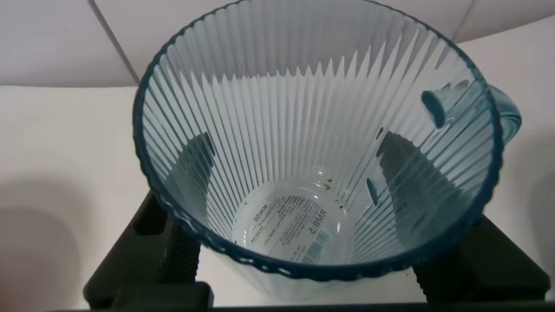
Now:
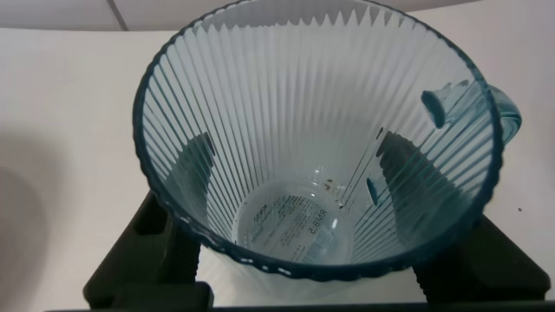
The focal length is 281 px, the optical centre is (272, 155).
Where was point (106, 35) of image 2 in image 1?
[124, 91]
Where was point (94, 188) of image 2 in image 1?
[119, 227]
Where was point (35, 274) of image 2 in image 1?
[75, 301]
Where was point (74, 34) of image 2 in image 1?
[97, 91]
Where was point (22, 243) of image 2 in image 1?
[63, 276]
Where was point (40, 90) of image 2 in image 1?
[71, 143]
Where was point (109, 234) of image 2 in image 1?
hidden
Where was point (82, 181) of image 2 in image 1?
[109, 221]
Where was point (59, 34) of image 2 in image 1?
[85, 92]
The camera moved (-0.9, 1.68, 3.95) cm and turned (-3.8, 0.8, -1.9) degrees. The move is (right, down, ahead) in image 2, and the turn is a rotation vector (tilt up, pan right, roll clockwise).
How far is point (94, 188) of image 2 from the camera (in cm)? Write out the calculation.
Match in image 1: (119, 227)
Lens distortion: small
Without the rotation = (119, 227) rotated by (3.8, -0.8, 1.9) degrees = (114, 203)
Shift in x = 114 − 94 = 20 px
Pixels from centre = 114 − 272 = -158 px
Depth = (focal length × move right − pixels from centre × move ahead) ÷ shift = (281 × (-0.9) − (-158) × 3.95) ÷ 20 = (-252.9 − (-624.1)) ÷ 20 = 371.2 ÷ 20 = 18.6 cm
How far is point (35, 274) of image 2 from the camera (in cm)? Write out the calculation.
Match in image 1: (75, 301)
Lens distortion: small
Without the rotation = (75, 301) rotated by (3.8, -0.8, 1.9) degrees = (71, 273)
Shift in x = 71 − 35 = 36 px
Pixels from centre = 71 − 272 = -201 px
Depth = (focal length × move right − pixels from centre × move ahead) ÷ shift = (281 × (-0.9) − (-201) × 3.95) ÷ 36 = (-252.9 − (-793.95)) ÷ 36 = 541.05 ÷ 36 = 15.0 cm
